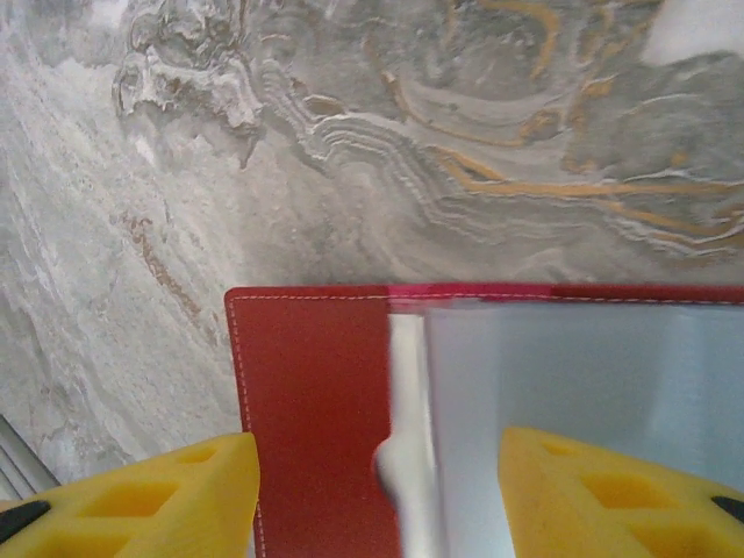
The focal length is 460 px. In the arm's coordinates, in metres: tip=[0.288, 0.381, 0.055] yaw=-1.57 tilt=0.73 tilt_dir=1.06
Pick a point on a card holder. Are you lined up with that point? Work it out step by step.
Card holder: pixel (308, 396)
Going straight down, the gripper lands at: (462, 397)
Gap right in the image ~ -0.046 m
Gap up in the image ~ -0.006 m
Image right, in the arm's axes = (cos(yaw), sin(yaw)) = (cos(-1.57), sin(-1.57)) = (0.001, -1.000)
Image up, in the arm's axes = (-sin(yaw), cos(yaw)) = (1.000, 0.001)
Move = gap right * image right + gap up * image up = -0.046 * (0.001, -1.000) + (-0.006) * (1.000, 0.001) = (-0.006, 0.046) m
Target = tip + move = (0.288, 0.381) + (-0.006, 0.046) = (0.282, 0.427) m
Length of the move = sqrt((-0.006)**2 + 0.046**2) = 0.046 m
Lined up (within 0.02 m)? 0.046 >= 0.02, so no
